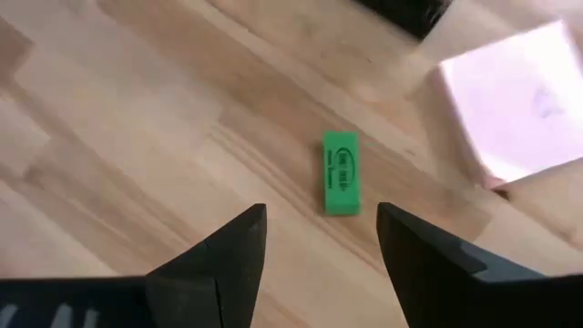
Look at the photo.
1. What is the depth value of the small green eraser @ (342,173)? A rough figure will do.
around 0.17 meters
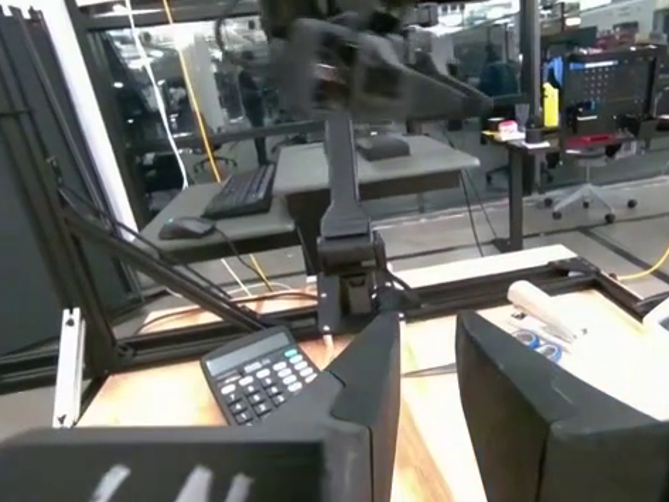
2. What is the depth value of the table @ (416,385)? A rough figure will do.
around 0.54 meters
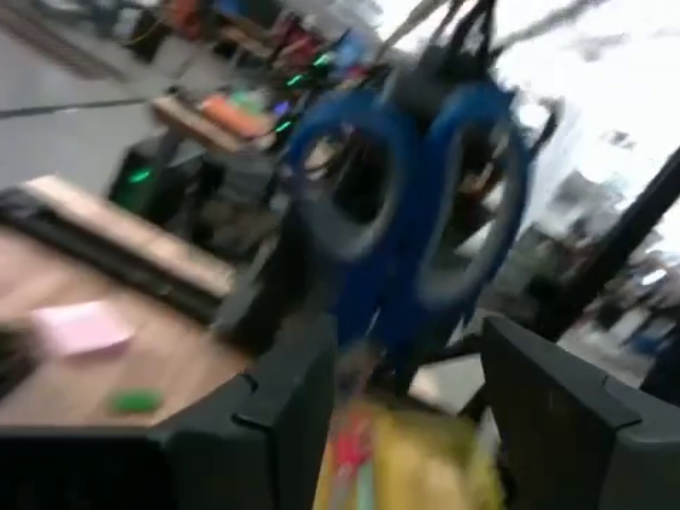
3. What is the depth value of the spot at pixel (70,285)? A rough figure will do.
around 0.59 meters
